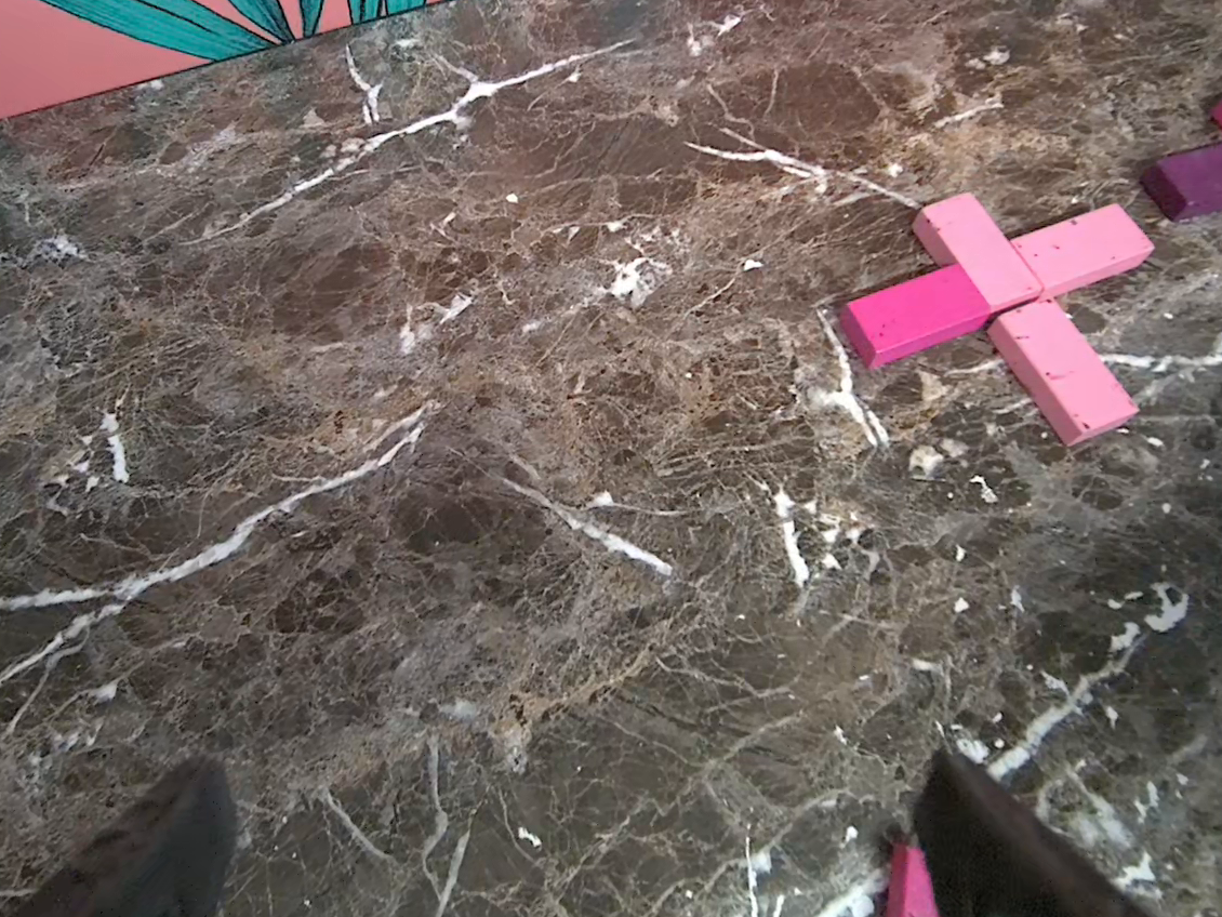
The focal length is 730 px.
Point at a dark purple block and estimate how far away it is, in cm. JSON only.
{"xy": [1212, 177], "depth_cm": 36.5}
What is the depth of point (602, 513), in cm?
32.3
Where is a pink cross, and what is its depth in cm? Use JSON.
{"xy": [996, 281], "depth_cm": 34.5}
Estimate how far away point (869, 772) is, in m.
0.271
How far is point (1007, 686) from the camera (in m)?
0.280
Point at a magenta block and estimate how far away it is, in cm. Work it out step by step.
Location: (931, 308)
Endpoints: (849, 339), (979, 292)
Span in pixels = √((979 − 849)² + (339 − 292)²) = 138 px
Physical span ≈ 6.5 cm
Depth = focal length × physical span ÷ span in pixels = 730 × 6.5 ÷ 138 = 34.4 cm
